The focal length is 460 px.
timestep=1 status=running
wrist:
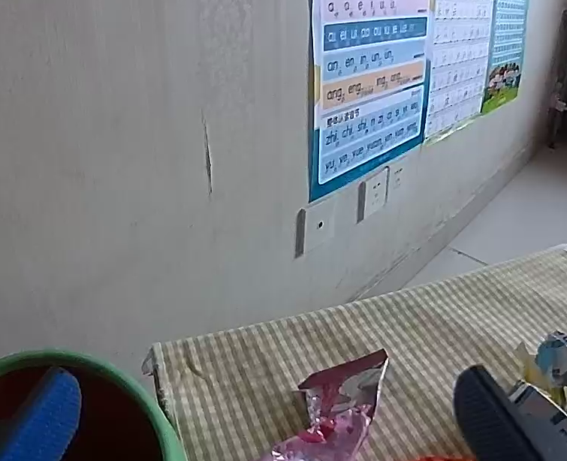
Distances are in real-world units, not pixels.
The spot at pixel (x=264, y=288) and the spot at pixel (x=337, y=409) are 0.432m apart.
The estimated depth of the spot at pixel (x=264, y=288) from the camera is 0.758m.
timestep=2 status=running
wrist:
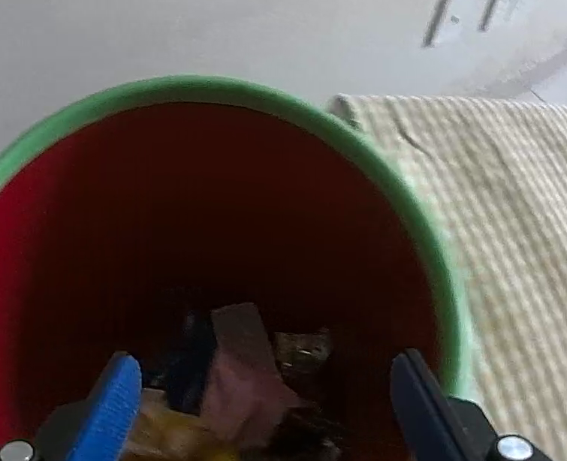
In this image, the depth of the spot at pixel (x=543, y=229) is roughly 0.248m.
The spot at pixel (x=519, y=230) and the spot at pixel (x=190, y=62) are 0.285m apart.
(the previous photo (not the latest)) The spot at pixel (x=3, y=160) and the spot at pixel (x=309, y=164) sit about 0.466m from each other.
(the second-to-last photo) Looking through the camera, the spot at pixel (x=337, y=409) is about 0.334m away.
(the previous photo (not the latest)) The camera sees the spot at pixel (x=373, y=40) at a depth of 0.734m.
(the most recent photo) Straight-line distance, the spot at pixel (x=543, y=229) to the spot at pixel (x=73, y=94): 0.336m.
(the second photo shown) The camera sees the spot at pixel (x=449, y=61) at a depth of 0.714m.
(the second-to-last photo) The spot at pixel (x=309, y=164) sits 0.726m from the camera.
